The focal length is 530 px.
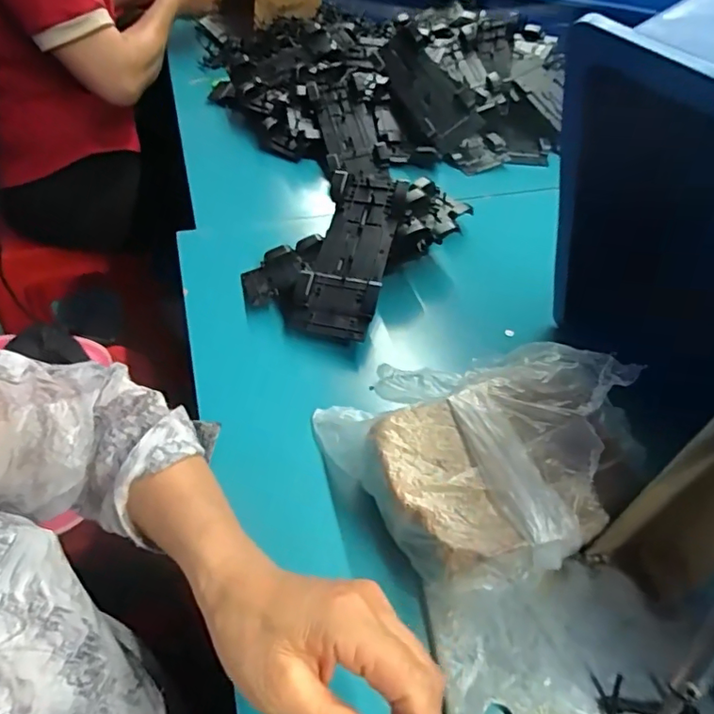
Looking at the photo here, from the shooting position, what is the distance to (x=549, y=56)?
2.869ft

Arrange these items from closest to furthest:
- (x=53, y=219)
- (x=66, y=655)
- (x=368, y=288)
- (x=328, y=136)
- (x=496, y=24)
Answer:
(x=66, y=655) < (x=368, y=288) < (x=328, y=136) < (x=496, y=24) < (x=53, y=219)

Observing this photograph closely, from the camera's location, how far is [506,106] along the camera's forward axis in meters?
0.80

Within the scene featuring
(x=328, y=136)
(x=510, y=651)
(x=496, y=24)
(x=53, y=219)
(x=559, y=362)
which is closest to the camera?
(x=510, y=651)

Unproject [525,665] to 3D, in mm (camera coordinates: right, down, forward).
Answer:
(102, 187, 327)

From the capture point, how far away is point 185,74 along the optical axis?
0.96 metres

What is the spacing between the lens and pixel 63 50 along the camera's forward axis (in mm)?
767

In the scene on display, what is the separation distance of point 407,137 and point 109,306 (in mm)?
672

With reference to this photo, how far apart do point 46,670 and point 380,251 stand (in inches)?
16.25

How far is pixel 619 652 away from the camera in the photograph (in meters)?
0.34

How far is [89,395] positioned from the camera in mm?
357

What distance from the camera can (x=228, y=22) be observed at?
109.4 centimetres

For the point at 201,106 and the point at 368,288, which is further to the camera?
the point at 201,106

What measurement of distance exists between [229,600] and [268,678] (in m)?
0.04

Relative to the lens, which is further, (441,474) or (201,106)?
(201,106)

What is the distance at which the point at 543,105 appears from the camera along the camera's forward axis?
2.681 ft

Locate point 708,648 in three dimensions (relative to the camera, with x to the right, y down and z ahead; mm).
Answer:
(135, 112, 207)

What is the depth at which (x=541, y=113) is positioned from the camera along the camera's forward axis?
32.22 inches

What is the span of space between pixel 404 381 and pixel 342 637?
27.8 centimetres

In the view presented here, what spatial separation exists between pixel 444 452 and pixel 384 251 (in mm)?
249

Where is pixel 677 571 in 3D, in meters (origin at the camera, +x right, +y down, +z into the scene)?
(0.205, 0.137, 0.344)

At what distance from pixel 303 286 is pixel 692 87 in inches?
13.32

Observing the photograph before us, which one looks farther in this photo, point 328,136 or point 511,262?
point 328,136
